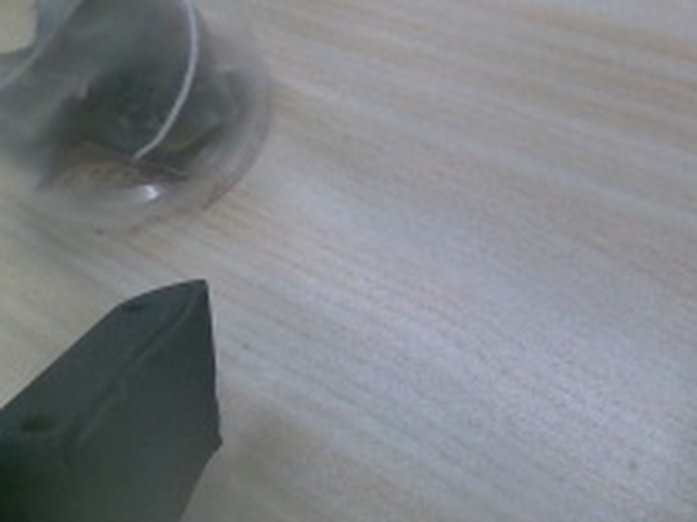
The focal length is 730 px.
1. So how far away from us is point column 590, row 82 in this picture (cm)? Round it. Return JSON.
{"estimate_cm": 13}
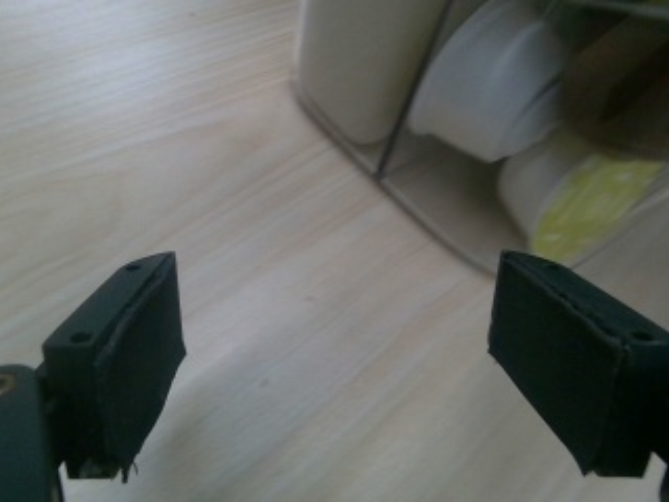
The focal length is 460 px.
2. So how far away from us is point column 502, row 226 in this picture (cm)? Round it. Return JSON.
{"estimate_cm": 18}
